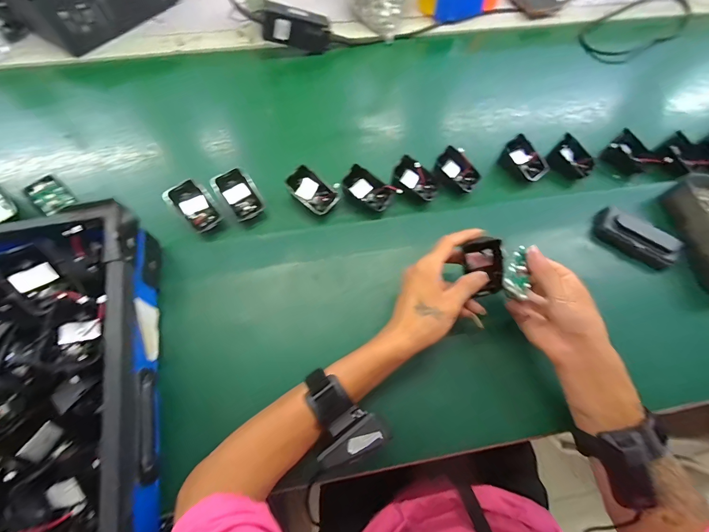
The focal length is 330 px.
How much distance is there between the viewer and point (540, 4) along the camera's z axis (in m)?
0.722

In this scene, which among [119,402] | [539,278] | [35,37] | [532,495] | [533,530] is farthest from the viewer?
[35,37]

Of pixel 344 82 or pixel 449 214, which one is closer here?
pixel 449 214

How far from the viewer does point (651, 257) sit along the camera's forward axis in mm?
443

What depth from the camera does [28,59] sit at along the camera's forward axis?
1.869ft

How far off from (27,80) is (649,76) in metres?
1.361

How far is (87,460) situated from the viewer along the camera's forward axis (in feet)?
0.966

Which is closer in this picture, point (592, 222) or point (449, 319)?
point (449, 319)

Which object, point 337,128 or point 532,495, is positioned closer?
point 532,495

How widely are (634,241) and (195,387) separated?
592 mm

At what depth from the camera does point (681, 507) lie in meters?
0.307

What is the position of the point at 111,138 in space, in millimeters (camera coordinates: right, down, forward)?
(-522, -275, 701)

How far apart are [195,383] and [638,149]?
0.714 meters

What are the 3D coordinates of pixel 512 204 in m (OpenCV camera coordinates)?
(0.235, -0.092, 0.485)

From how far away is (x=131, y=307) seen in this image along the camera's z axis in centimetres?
33.6

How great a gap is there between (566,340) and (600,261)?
0.214 meters

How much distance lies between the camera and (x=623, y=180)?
0.518 metres

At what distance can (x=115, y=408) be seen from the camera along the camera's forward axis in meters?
0.286

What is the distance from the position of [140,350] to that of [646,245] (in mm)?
634

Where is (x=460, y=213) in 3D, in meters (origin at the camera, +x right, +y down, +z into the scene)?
(0.161, -0.079, 0.492)

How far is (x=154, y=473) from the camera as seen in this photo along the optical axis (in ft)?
1.032

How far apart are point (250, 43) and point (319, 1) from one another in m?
0.239

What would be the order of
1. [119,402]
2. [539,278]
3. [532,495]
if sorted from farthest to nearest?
1. [532,495]
2. [539,278]
3. [119,402]
